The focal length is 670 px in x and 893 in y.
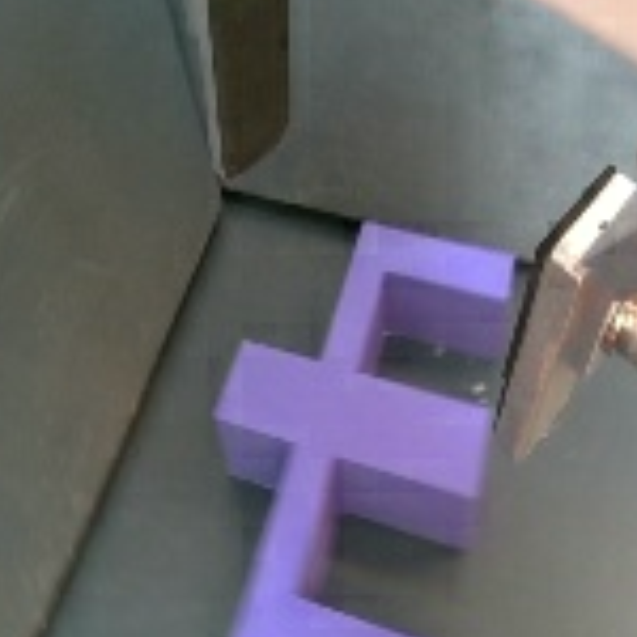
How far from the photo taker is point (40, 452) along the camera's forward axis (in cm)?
25.2

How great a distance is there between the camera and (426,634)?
234mm

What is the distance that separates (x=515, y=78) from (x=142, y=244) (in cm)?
18.2

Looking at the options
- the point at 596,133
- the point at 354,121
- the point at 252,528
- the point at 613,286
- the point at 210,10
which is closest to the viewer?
the point at 613,286

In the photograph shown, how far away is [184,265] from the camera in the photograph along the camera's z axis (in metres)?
0.322

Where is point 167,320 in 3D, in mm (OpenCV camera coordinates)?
(-69, 1, 308)

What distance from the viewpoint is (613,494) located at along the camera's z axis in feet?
0.846

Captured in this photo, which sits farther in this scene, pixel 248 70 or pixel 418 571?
pixel 418 571

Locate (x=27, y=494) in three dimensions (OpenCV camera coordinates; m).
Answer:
(-0.108, 0.049, 0.245)

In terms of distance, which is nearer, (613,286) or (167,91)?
(613,286)

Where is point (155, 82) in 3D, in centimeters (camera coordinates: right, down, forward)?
(-8.0, -8.6, 33.7)

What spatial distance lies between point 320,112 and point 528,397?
9.01 inches

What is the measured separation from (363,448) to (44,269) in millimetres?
140

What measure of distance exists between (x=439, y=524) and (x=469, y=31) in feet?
0.578

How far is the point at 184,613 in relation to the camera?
24.4 centimetres

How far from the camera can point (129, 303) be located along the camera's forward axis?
29.7 centimetres

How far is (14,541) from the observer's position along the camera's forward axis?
0.238 meters

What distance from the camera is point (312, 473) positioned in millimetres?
237

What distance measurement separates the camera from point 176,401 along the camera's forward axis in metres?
0.295

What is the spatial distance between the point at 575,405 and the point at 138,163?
0.214m

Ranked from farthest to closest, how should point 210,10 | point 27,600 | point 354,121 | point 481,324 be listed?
point 354,121
point 481,324
point 27,600
point 210,10

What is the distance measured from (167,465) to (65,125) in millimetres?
119

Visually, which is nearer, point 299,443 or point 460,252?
point 299,443
